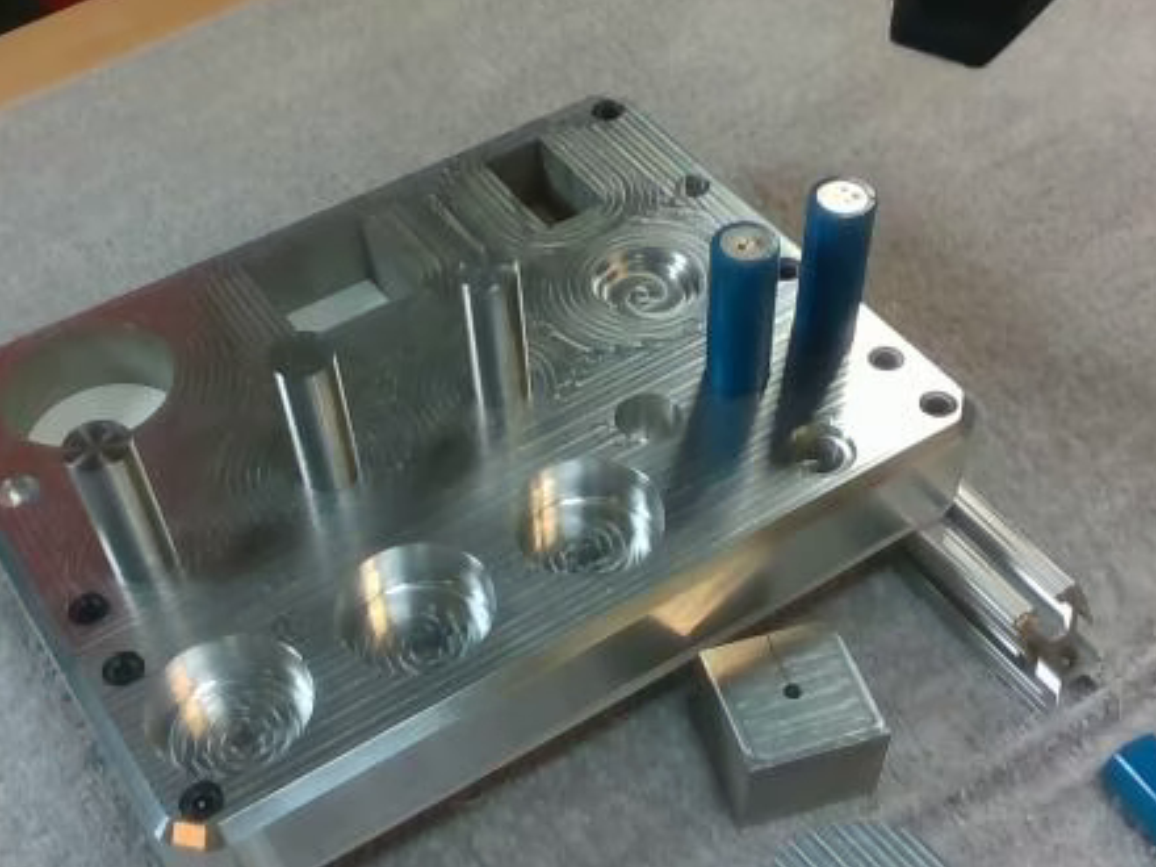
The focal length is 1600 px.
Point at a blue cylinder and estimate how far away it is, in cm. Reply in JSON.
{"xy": [744, 256], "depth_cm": 41.1}
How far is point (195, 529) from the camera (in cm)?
42.3
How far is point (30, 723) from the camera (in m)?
0.46
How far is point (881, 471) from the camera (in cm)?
43.1
